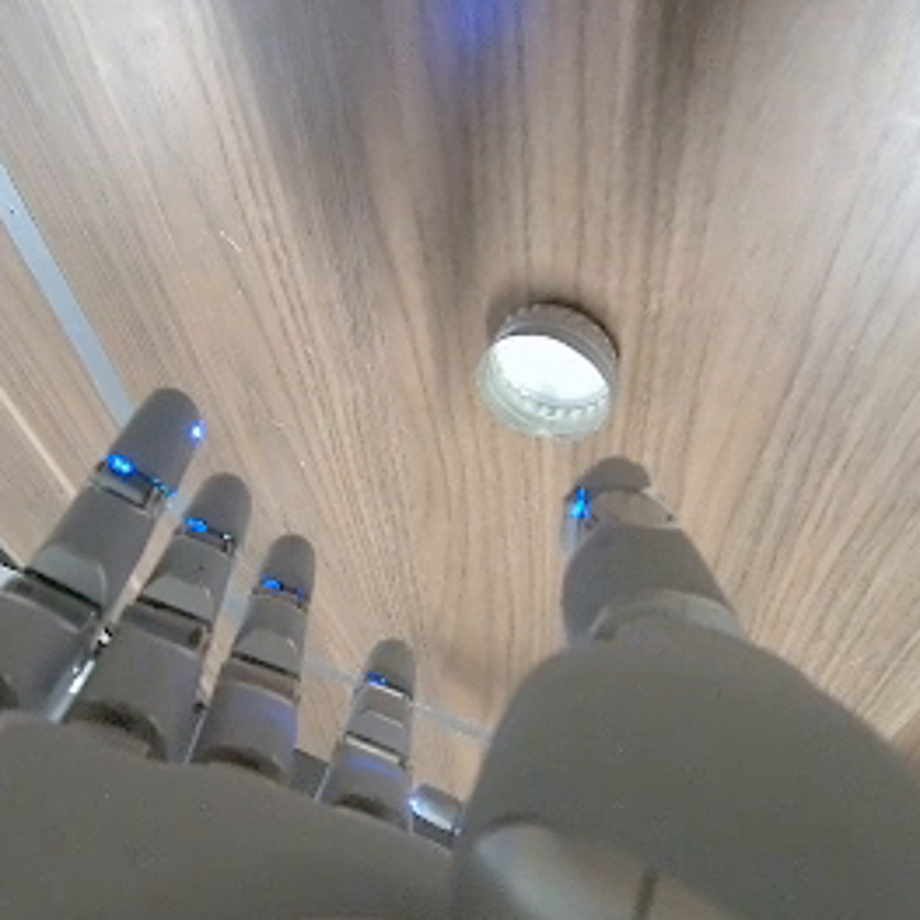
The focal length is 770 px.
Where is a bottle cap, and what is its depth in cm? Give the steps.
Position in the image: (547, 369)
Edges: (479, 358), (617, 381)
Size in pixels = sqrt((617 - 479)^2 + (381 - 358)^2) = 140 px
Physical size: about 3.9 cm
Distance = focal length * physical size / size in pixels = 770 * 3.9 / 140 = 21.4 cm
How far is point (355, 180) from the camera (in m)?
0.214
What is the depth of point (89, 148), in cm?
25.2
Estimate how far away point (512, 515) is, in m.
0.301
